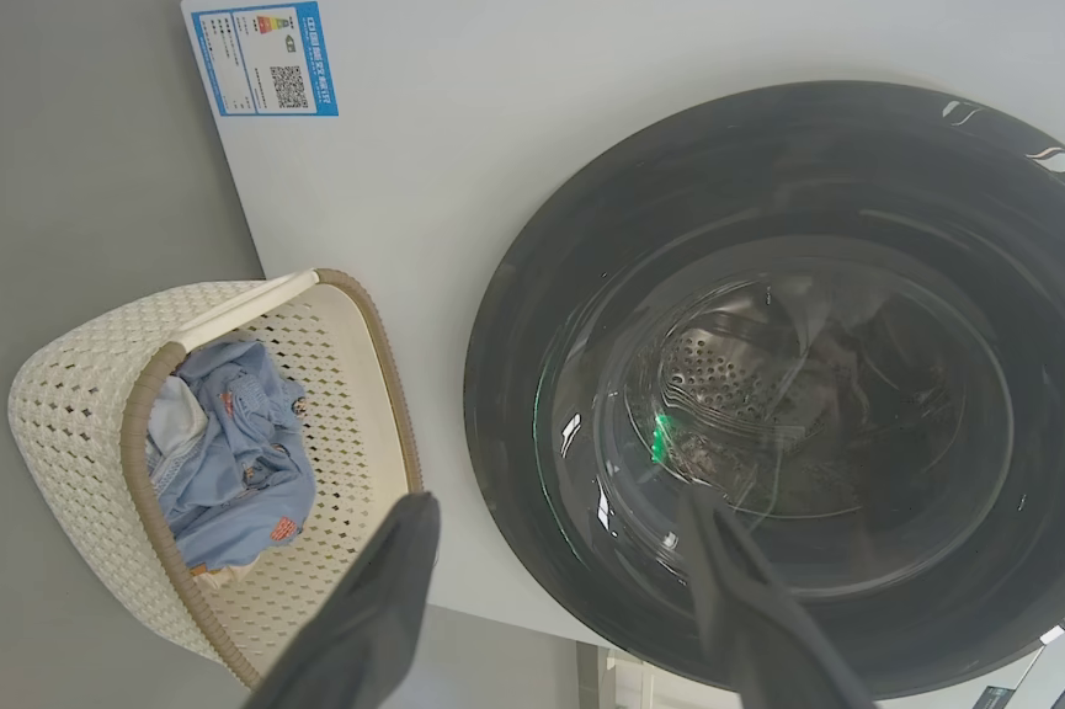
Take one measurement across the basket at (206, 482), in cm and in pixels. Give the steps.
Actual size ≈ 22.8 cm
Opposite edges: (83, 555), (394, 371)
Apparent size = √((394 − 83)² + (555 − 371)²) = 361 px
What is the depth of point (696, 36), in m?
0.317
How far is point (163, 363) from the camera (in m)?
0.297
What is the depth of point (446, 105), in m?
0.364
